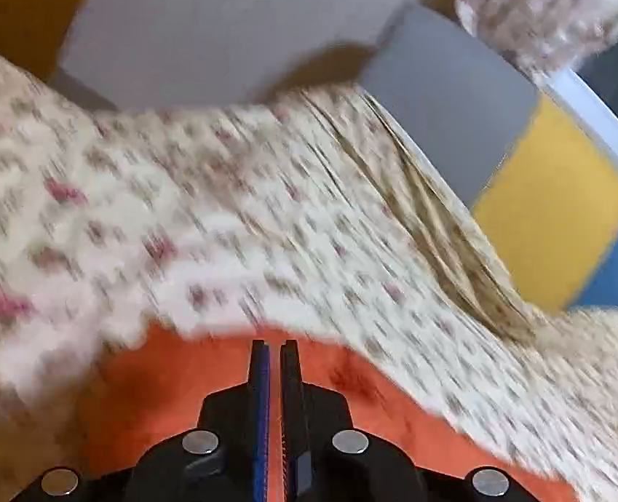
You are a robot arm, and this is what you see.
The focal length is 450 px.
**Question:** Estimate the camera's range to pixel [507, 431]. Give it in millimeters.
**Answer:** ~422 millimeters

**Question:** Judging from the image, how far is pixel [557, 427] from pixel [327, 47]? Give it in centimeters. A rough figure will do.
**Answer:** ~110 centimeters

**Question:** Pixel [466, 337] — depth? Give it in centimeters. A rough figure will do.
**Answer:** ~64 centimeters

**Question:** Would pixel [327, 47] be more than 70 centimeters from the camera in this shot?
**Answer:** yes

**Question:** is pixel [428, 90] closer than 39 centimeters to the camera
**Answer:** no

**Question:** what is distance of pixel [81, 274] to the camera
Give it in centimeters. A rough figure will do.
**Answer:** ~25 centimeters

